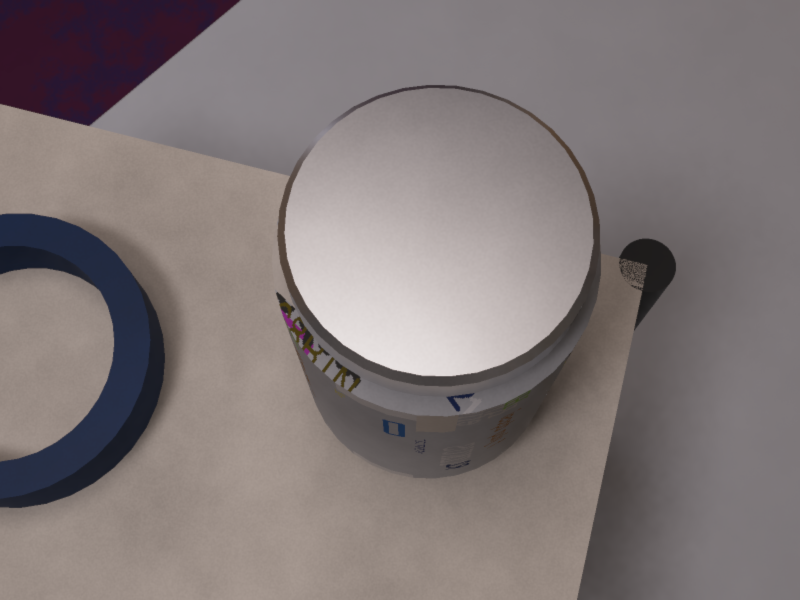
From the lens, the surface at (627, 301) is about thirty-nine centimetres away.
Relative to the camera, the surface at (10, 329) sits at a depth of thirty-nine centimetres.
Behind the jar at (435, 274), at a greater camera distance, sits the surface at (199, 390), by thirteen centimetres.
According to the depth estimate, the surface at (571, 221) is twenty-six centimetres from the camera.
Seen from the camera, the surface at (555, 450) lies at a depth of thirty-eight centimetres.
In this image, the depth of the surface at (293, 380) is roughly thirty-nine centimetres.
